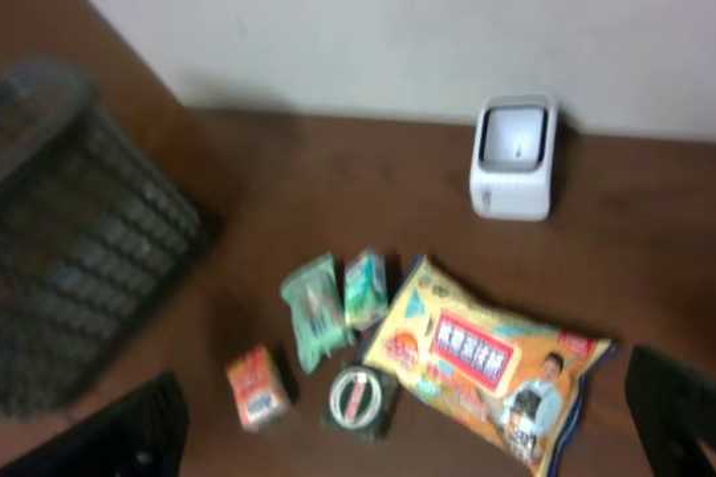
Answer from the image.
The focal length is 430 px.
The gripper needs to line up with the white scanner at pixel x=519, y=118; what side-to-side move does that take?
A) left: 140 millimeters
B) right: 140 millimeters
B
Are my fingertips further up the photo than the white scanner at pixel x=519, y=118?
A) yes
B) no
B
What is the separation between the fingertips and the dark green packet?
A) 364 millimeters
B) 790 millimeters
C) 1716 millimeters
A
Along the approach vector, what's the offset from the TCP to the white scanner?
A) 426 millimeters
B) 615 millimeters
A
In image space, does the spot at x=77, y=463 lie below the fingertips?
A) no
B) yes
B
